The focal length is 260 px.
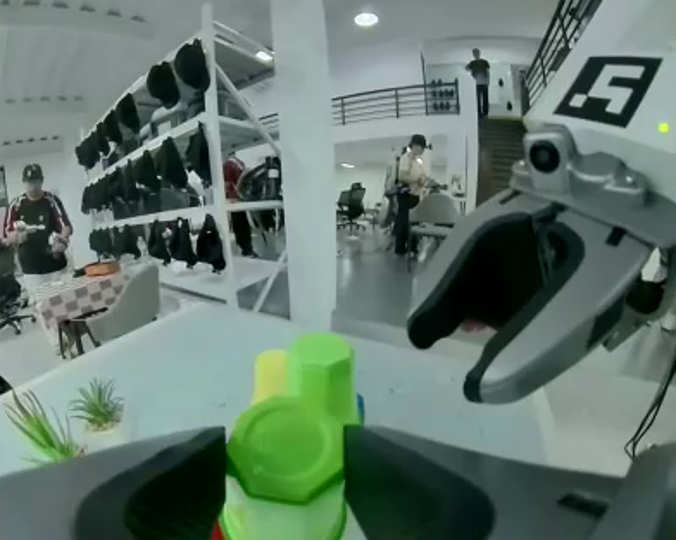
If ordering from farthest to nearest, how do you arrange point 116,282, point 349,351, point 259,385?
point 116,282
point 259,385
point 349,351

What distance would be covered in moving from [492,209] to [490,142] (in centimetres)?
567.0

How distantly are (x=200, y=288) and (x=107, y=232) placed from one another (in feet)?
4.224

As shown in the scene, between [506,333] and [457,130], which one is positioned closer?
[506,333]

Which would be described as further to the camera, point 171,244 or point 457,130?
point 457,130

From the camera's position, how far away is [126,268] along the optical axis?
1534 millimetres

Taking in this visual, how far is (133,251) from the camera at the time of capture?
59.40 inches

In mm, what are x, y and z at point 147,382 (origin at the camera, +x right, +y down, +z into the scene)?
(-300, 177, 318)

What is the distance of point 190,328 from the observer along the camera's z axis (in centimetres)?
50.5

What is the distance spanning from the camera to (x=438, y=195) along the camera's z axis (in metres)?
2.432

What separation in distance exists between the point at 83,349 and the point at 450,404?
4.922ft

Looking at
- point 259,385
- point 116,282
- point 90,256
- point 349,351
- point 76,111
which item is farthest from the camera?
point 90,256

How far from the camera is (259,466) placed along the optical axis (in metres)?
0.072

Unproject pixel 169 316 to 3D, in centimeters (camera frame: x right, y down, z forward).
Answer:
(-42.0, 11.2, 55.8)

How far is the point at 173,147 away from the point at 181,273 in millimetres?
770

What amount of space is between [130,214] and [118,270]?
18.31 inches

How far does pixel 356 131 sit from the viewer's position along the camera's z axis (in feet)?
21.315

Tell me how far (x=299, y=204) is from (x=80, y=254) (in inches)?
192.29

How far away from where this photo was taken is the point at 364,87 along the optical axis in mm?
5976

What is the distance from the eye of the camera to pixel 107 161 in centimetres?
168.0

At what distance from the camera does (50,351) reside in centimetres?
142.6

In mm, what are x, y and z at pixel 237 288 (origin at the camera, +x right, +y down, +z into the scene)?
(-526, 94, 1289)

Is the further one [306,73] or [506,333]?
[306,73]
